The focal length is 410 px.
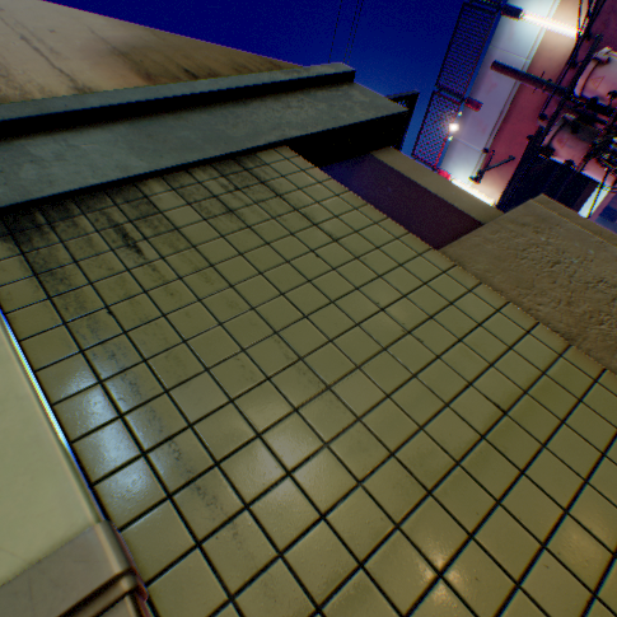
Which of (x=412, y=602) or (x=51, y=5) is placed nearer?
(x=412, y=602)

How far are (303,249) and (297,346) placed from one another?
0.54 m

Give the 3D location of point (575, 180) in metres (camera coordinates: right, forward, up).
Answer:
(9.92, 15.40, 4.77)

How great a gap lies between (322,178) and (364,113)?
0.95m

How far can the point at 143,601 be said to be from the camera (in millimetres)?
722

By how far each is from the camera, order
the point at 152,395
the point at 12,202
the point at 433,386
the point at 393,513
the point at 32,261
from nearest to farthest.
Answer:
the point at 393,513
the point at 152,395
the point at 433,386
the point at 32,261
the point at 12,202

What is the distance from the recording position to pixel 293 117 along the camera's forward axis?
8.66ft

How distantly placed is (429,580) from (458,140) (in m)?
15.9

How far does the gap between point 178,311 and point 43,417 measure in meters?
0.63

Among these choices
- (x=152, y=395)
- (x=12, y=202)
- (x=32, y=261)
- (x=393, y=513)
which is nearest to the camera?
(x=393, y=513)

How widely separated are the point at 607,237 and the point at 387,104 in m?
1.71

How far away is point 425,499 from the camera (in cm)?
110

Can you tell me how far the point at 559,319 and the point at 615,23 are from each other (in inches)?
477

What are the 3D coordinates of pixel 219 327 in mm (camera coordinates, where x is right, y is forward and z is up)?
(-310, 1410, -67)

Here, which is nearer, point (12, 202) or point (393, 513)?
point (393, 513)

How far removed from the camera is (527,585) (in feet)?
3.26

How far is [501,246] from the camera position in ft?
6.92

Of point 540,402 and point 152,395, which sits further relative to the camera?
point 540,402

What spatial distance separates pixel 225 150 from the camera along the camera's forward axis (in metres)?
2.21

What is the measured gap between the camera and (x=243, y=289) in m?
1.56

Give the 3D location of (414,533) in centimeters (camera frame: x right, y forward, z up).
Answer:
(27, 104, -58)

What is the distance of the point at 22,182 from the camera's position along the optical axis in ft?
5.76

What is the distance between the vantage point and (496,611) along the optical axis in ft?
3.10
